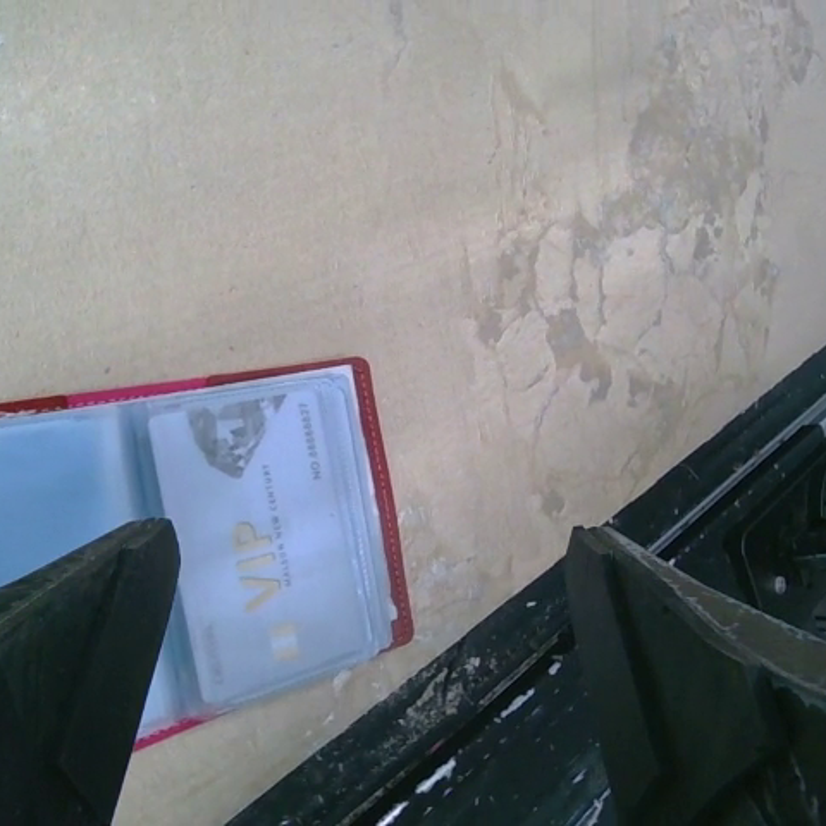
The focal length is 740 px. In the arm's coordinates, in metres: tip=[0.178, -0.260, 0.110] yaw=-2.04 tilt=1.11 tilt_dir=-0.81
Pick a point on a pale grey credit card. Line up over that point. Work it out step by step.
Pale grey credit card: pixel (258, 498)
Spot straight below the gripper: (214, 539)
Gap right in the picture ≈ 0.013 m
Gap up in the picture ≈ 0.012 m
Picture right, in the arm's axes = (cos(yaw), sin(yaw)) = (cos(-2.04), sin(-2.04)) = (-0.452, -0.892)
Picture up, in the arm's axes = (-sin(yaw), cos(yaw)) = (0.892, -0.452)
Move = gap right · picture right + gap up · picture up = 0.013 · (-0.452, -0.892) + 0.012 · (0.892, -0.452) = (0.005, -0.017) m
Target = tip + move = (0.178, -0.260) + (0.005, -0.017) = (0.183, -0.277) m
Distance to move = √(0.005² + (-0.017)²) = 0.018 m
Already lined up (within 0.02 m)? 0.018 < 0.02, so yes
